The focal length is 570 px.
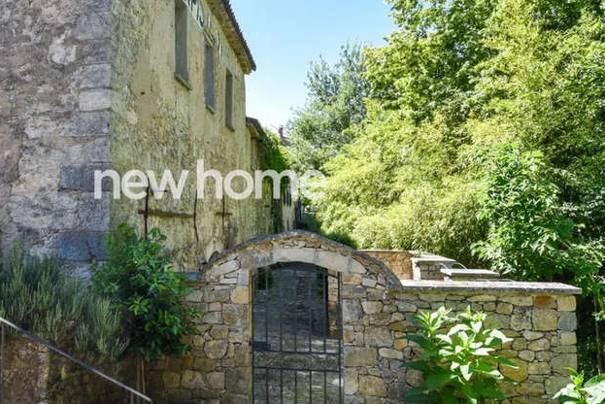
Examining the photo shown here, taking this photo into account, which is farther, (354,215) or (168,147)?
(354,215)

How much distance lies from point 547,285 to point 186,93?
5.70 metres

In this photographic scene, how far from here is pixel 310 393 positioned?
21.2 ft

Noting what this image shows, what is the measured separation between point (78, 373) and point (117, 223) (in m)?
1.70

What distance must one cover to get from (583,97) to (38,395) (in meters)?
9.87

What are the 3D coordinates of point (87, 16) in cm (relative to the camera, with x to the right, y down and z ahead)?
(-231, -200, 576)

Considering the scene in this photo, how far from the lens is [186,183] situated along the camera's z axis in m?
8.91

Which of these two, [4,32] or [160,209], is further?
[160,209]

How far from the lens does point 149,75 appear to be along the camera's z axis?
23.2 ft

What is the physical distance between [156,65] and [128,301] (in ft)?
11.5

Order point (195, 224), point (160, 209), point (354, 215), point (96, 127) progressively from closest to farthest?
point (96, 127) → point (160, 209) → point (195, 224) → point (354, 215)

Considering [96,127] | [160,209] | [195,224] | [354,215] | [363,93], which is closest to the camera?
[96,127]

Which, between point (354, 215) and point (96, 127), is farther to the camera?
point (354, 215)

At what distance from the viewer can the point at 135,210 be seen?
21.3 feet

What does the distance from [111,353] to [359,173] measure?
9.85 metres

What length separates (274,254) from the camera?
5.99 m

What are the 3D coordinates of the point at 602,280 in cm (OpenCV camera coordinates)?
(442, 115, 954)

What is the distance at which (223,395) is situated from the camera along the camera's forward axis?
6074 millimetres

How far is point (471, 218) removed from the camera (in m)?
10.9

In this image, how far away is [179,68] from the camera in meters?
8.71

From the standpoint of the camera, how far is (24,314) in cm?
449

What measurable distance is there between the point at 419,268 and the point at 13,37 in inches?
258

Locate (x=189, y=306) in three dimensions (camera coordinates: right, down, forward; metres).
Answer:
(-1.21, 1.10, 5.96)
